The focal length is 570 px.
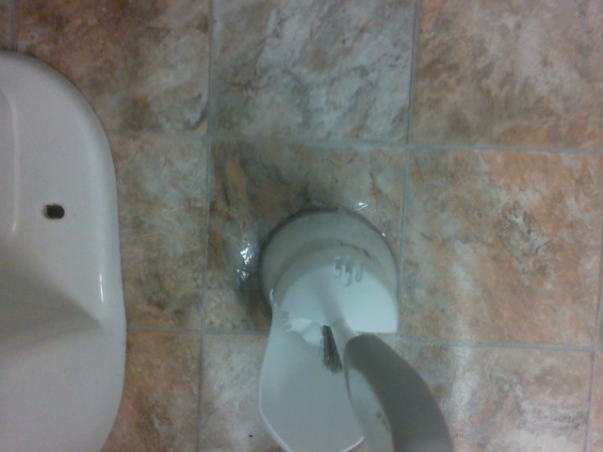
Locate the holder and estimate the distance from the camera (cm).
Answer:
(325, 293), 39.1 cm

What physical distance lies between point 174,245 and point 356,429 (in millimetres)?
251

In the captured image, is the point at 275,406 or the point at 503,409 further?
the point at 503,409

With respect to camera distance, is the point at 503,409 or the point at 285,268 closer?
the point at 285,268

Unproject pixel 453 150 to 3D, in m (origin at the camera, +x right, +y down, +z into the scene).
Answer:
(0.144, -0.068, 0.547)

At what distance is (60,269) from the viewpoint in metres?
0.547

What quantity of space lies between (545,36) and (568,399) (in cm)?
35.3

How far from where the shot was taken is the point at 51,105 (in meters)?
0.534

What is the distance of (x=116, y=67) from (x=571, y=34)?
0.426m

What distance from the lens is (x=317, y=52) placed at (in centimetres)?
54.1

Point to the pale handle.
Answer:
[396, 396]

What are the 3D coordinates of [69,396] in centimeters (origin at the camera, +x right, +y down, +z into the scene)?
(-20.2, 15.2, 50.0)

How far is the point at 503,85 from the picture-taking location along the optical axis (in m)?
0.540

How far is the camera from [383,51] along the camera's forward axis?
0.539 meters

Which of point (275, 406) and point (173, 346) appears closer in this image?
point (275, 406)

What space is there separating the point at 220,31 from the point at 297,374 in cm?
32.0

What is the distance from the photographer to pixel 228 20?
21.24 inches

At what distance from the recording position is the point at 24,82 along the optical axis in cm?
53.2

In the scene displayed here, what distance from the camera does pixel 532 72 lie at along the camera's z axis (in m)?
0.539
